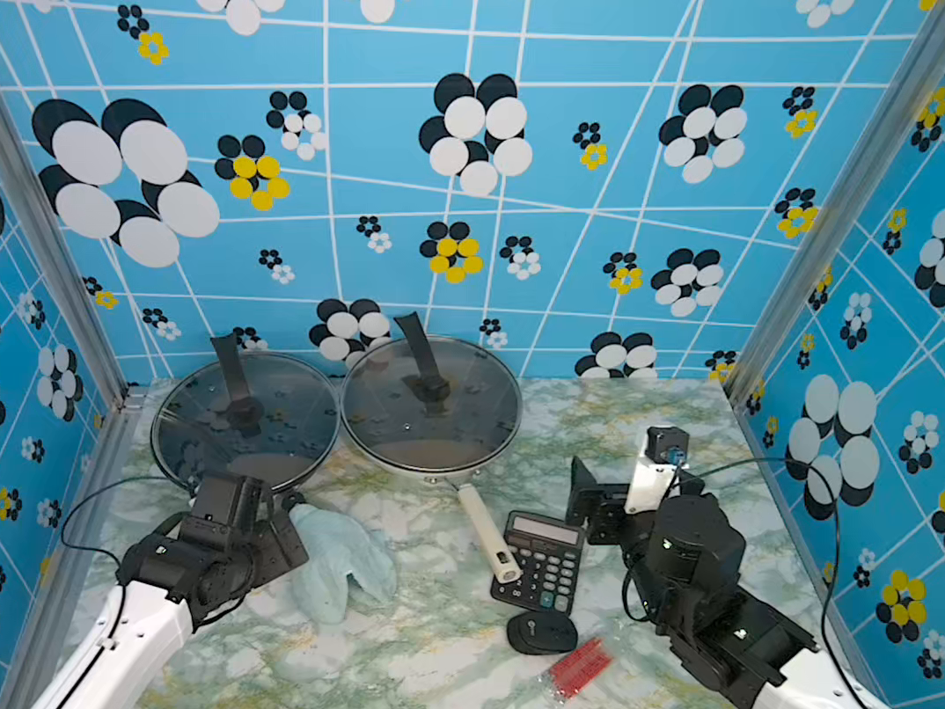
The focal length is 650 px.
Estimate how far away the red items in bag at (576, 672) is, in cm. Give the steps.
Opposite edges: (547, 694), (606, 649)
True size ≈ 10.4 cm
Apparent size = √((606 − 547)² + (694 − 649)²) = 74 px
Distance = focal length × true size ÷ apparent size = 650 × 10.4 ÷ 74 = 91.4 cm
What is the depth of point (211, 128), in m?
0.900
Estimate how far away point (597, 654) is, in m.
0.897
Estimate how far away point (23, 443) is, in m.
0.986
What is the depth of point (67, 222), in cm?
99.6
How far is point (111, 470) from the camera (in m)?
1.137
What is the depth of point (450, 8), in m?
0.792
